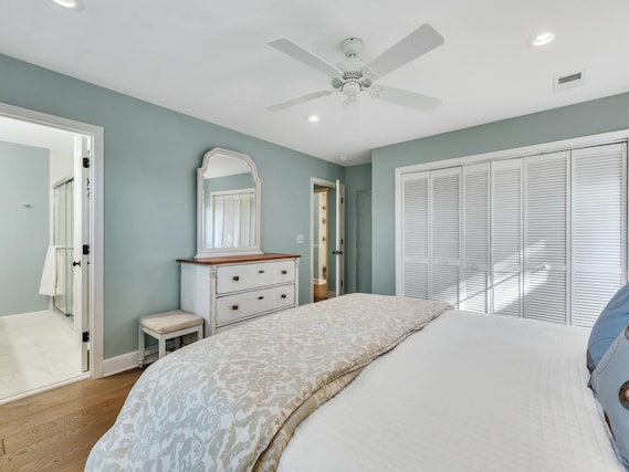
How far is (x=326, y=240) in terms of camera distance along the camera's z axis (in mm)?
5206

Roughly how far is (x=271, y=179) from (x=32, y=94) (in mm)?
2301

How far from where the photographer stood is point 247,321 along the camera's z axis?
3.01 metres

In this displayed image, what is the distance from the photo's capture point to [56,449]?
172 cm

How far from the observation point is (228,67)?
2.23 metres

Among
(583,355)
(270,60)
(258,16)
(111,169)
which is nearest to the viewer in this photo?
(583,355)

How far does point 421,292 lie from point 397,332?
251 cm

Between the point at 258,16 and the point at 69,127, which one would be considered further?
the point at 69,127

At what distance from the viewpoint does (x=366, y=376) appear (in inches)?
42.2

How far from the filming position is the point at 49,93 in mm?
2333

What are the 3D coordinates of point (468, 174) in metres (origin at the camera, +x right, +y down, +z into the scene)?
(1.79, -0.72, 3.40)

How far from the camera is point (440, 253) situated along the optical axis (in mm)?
3604

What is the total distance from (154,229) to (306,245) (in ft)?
7.05

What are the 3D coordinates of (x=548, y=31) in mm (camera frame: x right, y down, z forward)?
(1430, -1246, 1766)

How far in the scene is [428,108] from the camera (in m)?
2.01

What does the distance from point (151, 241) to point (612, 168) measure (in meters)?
4.31

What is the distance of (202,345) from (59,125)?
2.26m

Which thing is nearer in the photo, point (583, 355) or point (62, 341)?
point (583, 355)

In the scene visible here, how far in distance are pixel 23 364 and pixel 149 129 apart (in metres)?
2.38

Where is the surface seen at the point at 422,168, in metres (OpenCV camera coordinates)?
(1.38, -0.86, 3.75)

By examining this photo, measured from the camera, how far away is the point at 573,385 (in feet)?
3.12

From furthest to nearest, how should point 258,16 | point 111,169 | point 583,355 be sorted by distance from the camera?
1. point 111,169
2. point 258,16
3. point 583,355

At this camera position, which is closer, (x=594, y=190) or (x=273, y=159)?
(x=594, y=190)
